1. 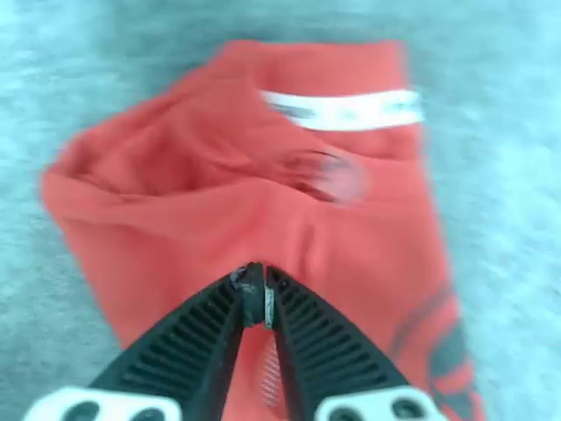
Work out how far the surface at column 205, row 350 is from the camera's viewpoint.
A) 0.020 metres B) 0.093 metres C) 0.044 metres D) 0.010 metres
B) 0.093 metres
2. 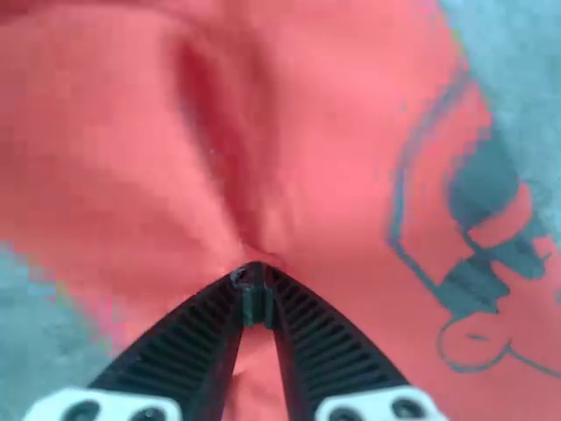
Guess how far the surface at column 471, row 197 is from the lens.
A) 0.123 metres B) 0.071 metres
A) 0.123 metres
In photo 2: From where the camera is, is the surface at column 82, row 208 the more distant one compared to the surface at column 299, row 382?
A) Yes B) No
A) Yes
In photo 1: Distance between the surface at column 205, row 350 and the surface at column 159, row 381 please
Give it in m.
0.013 metres
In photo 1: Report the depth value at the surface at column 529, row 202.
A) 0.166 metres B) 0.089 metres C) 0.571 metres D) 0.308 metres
A) 0.166 metres
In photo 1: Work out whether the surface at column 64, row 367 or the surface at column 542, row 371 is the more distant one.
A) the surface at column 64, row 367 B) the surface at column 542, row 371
B) the surface at column 542, row 371
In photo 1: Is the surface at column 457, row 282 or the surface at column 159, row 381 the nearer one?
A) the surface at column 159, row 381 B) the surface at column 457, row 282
A) the surface at column 159, row 381
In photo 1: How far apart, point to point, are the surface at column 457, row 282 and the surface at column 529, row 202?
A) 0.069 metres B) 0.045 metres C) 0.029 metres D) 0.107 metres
B) 0.045 metres
